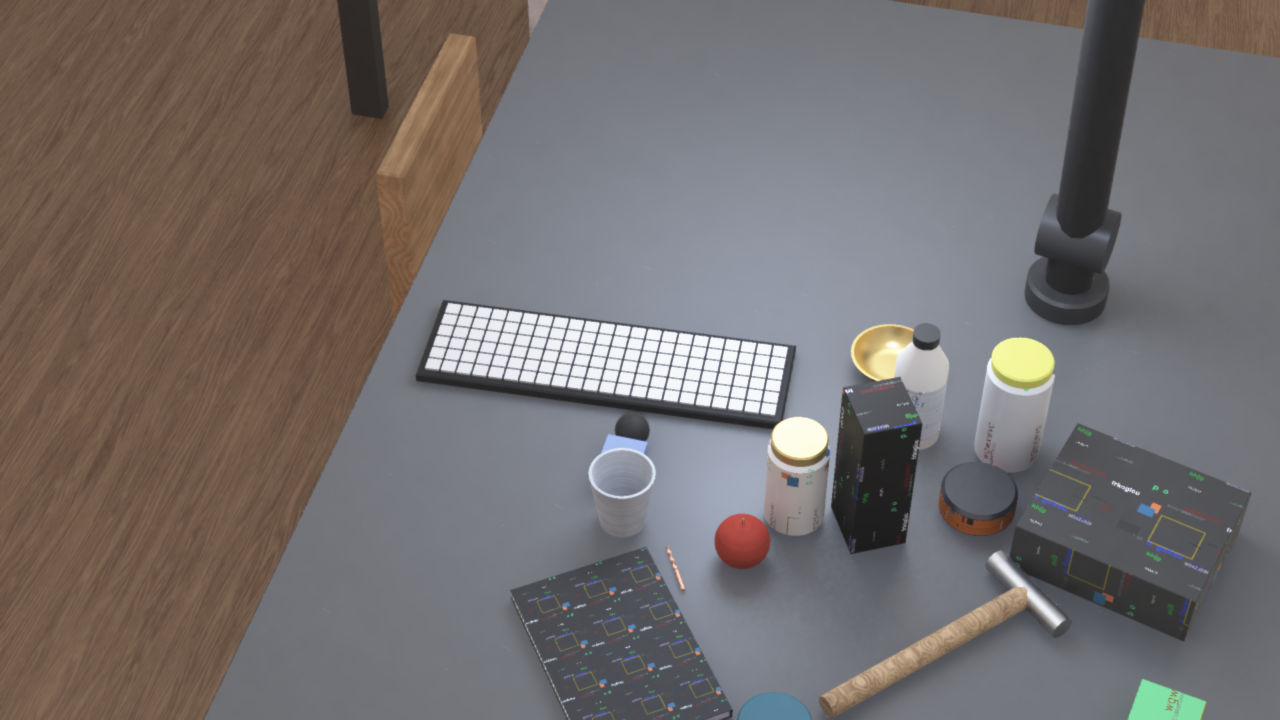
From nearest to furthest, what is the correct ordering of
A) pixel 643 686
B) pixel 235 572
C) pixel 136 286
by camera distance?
pixel 643 686, pixel 235 572, pixel 136 286

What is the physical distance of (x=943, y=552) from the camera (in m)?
2.27

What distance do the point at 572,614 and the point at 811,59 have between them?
1.02 metres

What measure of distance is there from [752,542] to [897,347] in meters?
0.39

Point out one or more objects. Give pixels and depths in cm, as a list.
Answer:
- hammer (954, 635): 216.6 cm
- box (875, 464): 217.1 cm

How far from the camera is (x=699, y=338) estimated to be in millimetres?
2481

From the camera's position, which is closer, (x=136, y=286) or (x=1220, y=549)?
(x=1220, y=549)

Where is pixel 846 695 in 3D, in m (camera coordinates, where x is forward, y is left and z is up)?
(2.113, -0.210, -0.341)

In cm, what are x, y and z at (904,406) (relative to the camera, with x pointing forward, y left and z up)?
(216.0, -27.5, -4.8)

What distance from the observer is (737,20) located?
9.683ft

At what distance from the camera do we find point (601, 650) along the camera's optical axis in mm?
2165

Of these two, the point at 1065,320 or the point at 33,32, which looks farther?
the point at 33,32

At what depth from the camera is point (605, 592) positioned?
2218mm

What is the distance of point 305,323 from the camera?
11.977 feet

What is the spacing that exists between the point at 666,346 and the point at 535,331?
15.9 cm

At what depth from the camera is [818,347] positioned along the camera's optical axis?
2495 millimetres

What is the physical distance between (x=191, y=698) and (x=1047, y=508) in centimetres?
144.6

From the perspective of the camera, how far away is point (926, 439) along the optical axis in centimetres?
236.9
